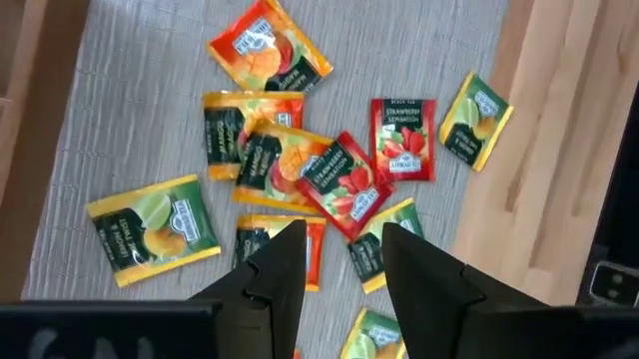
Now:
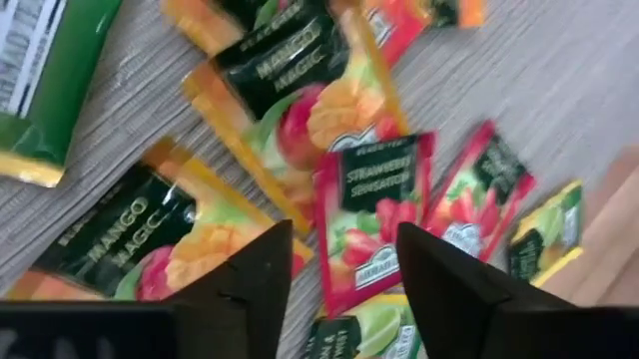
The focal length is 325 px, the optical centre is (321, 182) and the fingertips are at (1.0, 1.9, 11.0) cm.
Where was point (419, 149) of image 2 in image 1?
[343, 143]
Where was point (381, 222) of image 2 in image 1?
[346, 187]
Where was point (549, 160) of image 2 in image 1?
[439, 79]
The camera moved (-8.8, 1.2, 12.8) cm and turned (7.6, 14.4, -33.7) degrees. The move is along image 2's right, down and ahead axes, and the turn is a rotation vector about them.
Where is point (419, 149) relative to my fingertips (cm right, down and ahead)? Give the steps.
Match in image 1: (343, 143)
Lens distortion: small
Without the rotation = (343, 143) rotated by (-7.6, -14.4, 33.7) degrees = (271, 179)
Shift in x = 271 − 419 = -148 px
Pixels from centre = 271 − 321 = -50 px
Depth = (focal length × move right − pixels from centre × move ahead) ÷ shift = (325 × (-8.8) − (-50) × 12.8) ÷ (-148) = (-2860 − (-640)) ÷ (-148) = -2220 ÷ (-148) = 15.0 cm
Right of the camera = (x − centre x) × depth ÷ focal length = (419 − 321) × 15.0 ÷ 325 = 4.5 cm
Down from the camera = (y − centre y) × depth ÷ focal length = (149 − 182) × 15.0 ÷ 325 = -1.5 cm
Offset = (right, down, depth) − fingertips = (4.5, -1.5, 15.0) − (1.0, 1.9, 11.0) = (3.5, -3.4, 4.0) cm
Between the fingers? no
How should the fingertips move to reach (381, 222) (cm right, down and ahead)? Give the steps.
Match in image 1: (346, 187)
Lens distortion: small
Without the rotation = (346, 187) rotated by (-7.6, -14.4, 33.7) degrees = (248, 218)
Shift in x = 248 − 381 = -133 px
Pixels from centre = 248 − 321 = -73 px
Depth = (focal length × move right − pixels from centre × move ahead) ÷ shift = (325 × (-8.8) − (-73) × 12.8) ÷ (-133) = (-2860 − (-934.4)) ÷ (-133) = -1925.6 ÷ (-133) = 14.5 cm
Right of the camera = (x − centre x) × depth ÷ focal length = (381 − 321) × 14.5 ÷ 325 = 2.7 cm
Down from the camera = (y − centre y) × depth ÷ focal length = (222 − 182) × 14.5 ÷ 325 = 1.8 cm
Offset = (right, down, depth) − fingertips = (2.7, 1.8, 14.5) − (1.0, 1.9, 11.0) = (1.7, -0.1, 3.5) cm
Between the fingers? no
